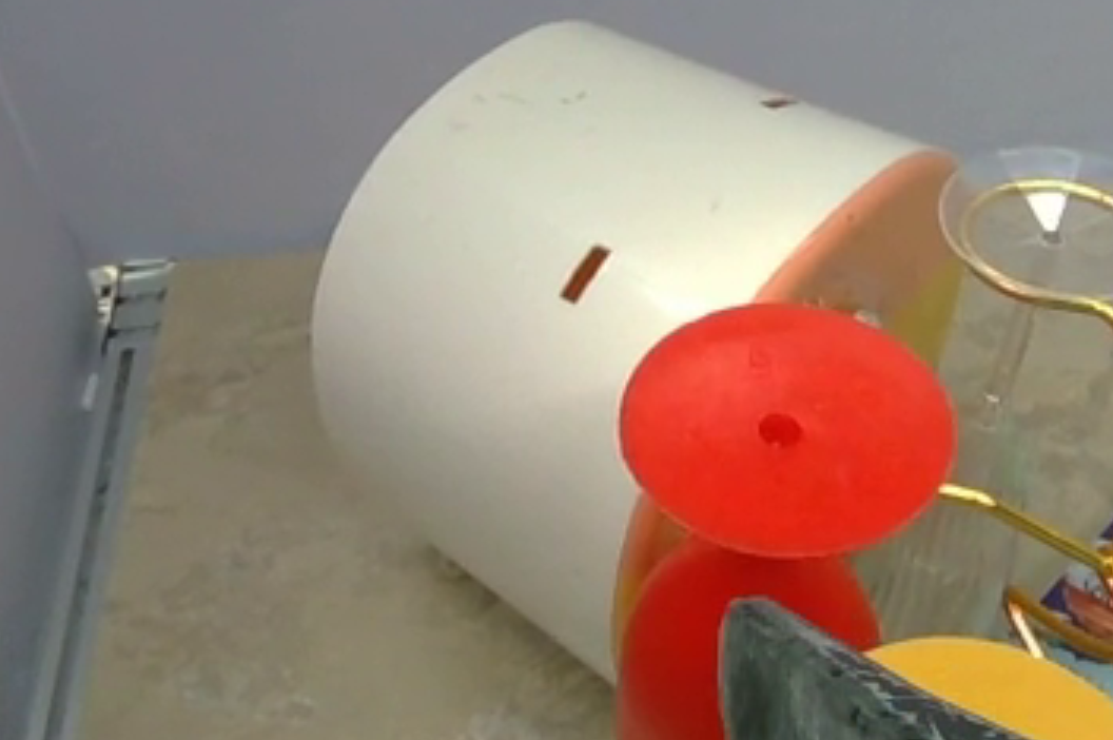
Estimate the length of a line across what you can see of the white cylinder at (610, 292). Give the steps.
Real size ≈ 22.3 cm
Endpoints: (401, 511), (795, 101)
Apparent size = √((795 - 401)² + (511 - 101)²) = 569 px
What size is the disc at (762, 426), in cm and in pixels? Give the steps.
Real size ≈ 7.3 cm
Endpoints: (625, 404), (949, 458)
Apparent size = √((949 - 625)² + (458 - 404)²) = 328 px
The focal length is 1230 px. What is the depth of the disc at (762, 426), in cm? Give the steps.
Distance from the camera = focal length × real size / apparent size = 1230 × 7.3 / 328 = 27.4 cm
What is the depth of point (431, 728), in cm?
58.3
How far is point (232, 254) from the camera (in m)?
0.816
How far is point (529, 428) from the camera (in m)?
0.429
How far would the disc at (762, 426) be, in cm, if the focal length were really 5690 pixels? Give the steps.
Distance from the camera = focal length × real size / apparent size = 5690 × 7.3 / 328 = 126.6 cm
